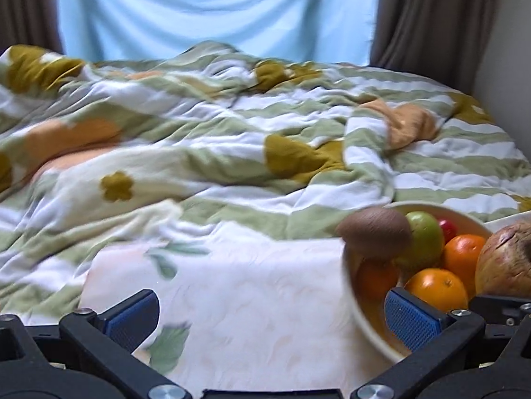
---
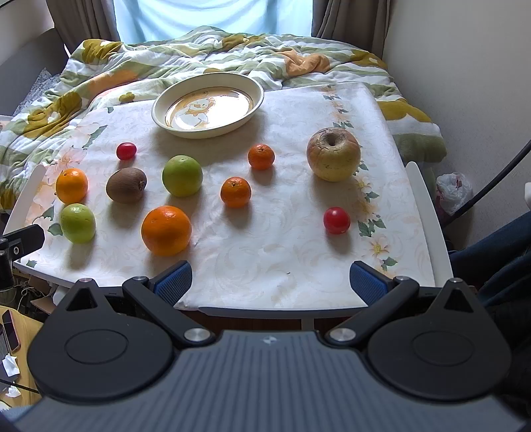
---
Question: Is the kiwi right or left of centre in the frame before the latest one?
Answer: Right.

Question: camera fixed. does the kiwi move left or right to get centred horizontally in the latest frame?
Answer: Right.

